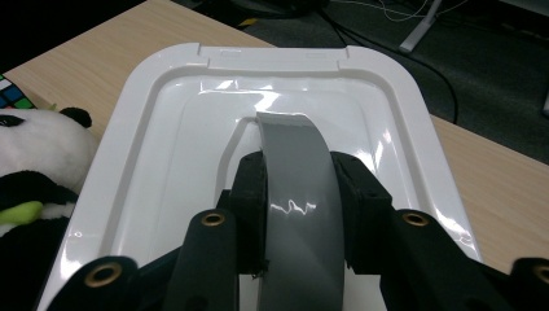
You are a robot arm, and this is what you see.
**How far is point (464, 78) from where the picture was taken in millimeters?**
1477 mm

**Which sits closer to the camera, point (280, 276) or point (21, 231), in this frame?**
point (280, 276)

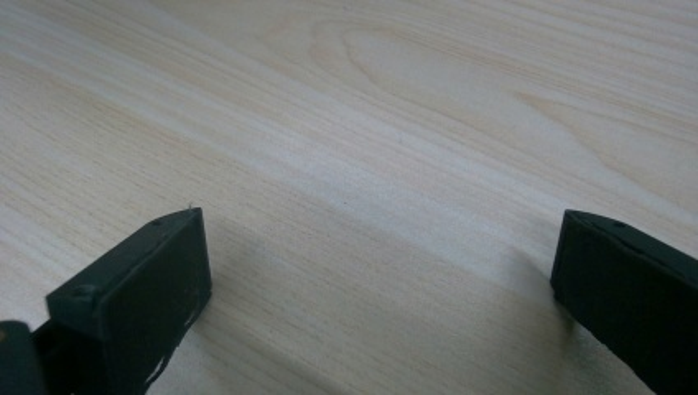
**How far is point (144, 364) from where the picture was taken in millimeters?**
61 mm

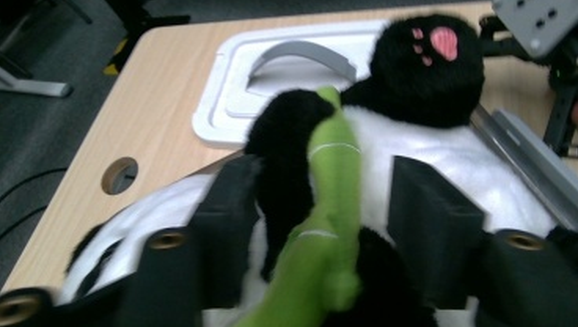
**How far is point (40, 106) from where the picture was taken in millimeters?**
1617 mm

